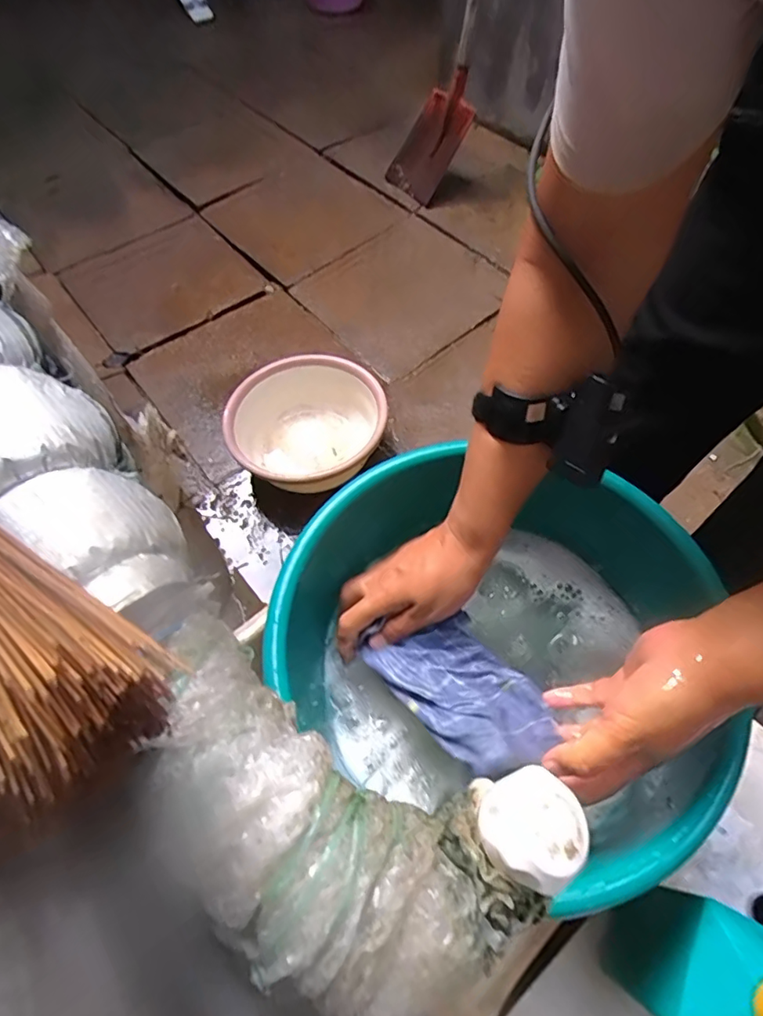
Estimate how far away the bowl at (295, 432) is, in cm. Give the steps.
Edges: (222, 423), (386, 423)
Actual size ≈ 37.1 cm
Size in the image = 386 − 222 = 164 px
Focal length ≈ 540 px
Depth = focal length × actual size ÷ size in the image = 540 × 37.1 ÷ 164 = 122.2 cm
